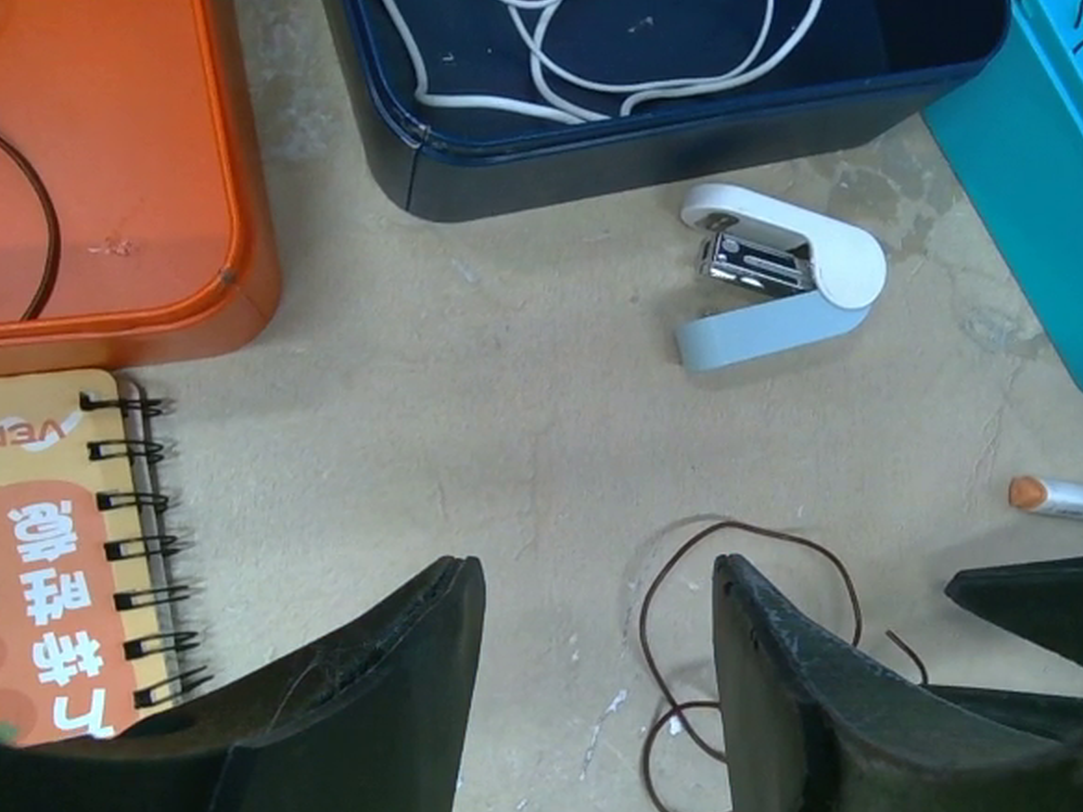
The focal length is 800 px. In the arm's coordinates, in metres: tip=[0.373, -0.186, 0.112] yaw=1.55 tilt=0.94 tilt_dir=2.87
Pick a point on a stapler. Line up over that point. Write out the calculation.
Stapler: pixel (779, 251)
Spot straight below the gripper: (506, 542)
Offset right in the picture ≈ 0.079 m
Offset up in the picture ≈ 0.090 m
Picture right, in the arm's axes = (cos(yaw), sin(yaw)) = (cos(1.55), sin(1.55)) = (0.021, 1.000)
Picture up, in the arm's axes = (-sin(yaw), cos(yaw)) = (-1.000, 0.021)
Move = offset right * picture right + offset up * picture up = 0.079 * (0.021, 1.000) + 0.090 * (-1.000, 0.021) = (-0.088, 0.081) m
Target = tip + move = (0.373, -0.186) + (-0.088, 0.081) = (0.285, -0.105) m
Distance to move = sqrt((-0.088)^2 + 0.081^2) = 0.120 m
Lined up before the move (within 0.02 m)? 0.120 >= 0.02, so no
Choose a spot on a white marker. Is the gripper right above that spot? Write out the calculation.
White marker: pixel (1037, 495)
Spot straight below the gripper: (506, 542)
Offset right in the picture ≈ 0.194 m
Offset up in the picture ≈ 0.014 m
Picture right, in the arm's axes = (cos(yaw), sin(yaw)) = (cos(1.55), sin(1.55)) = (0.021, 1.000)
Picture up, in the arm's axes = (-sin(yaw), cos(yaw)) = (-1.000, 0.021)
Move = offset right * picture right + offset up * picture up = 0.194 * (0.021, 1.000) + 0.014 * (-1.000, 0.021) = (-0.010, 0.194) m
Target = tip + move = (0.373, -0.186) + (-0.010, 0.194) = (0.363, 0.008) m
Distance to move = sqrt((-0.010)^2 + 0.194^2) = 0.194 m
Lined up (within 0.02 m)? 0.194 >= 0.02, so no
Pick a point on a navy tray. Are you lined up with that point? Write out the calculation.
Navy tray: pixel (900, 41)
Spot straight below the gripper: (506, 542)
Offset right in the picture ≈ 0.127 m
Offset up in the picture ≈ 0.170 m
Picture right, in the arm's axes = (cos(yaw), sin(yaw)) = (cos(1.55), sin(1.55)) = (0.021, 1.000)
Picture up, in the arm's axes = (-sin(yaw), cos(yaw)) = (-1.000, 0.021)
Move = offset right * picture right + offset up * picture up = 0.127 * (0.021, 1.000) + 0.170 * (-1.000, 0.021) = (-0.167, 0.131) m
Target = tip + move = (0.373, -0.186) + (-0.167, 0.131) = (0.206, -0.055) m
Distance to move = sqrt((-0.167)^2 + 0.131^2) = 0.212 m
Lined up (within 0.02 m)? 0.212 >= 0.02, so no
